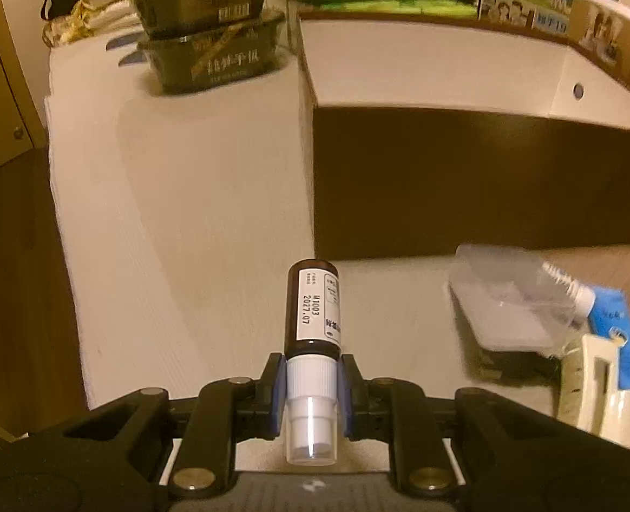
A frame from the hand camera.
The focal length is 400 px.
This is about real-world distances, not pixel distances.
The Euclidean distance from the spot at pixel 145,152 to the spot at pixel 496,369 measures 37.7 centimeters.
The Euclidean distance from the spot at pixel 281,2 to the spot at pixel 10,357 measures 92.5 centimeters.
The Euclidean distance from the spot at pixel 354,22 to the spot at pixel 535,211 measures 26.6 centimeters.
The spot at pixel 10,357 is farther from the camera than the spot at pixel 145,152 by 33.6 centimeters.
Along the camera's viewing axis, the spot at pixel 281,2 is 52.1 centimeters out.
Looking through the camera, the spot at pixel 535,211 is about 25.6 centimeters away.
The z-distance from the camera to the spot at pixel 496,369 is 21.3 centimeters.
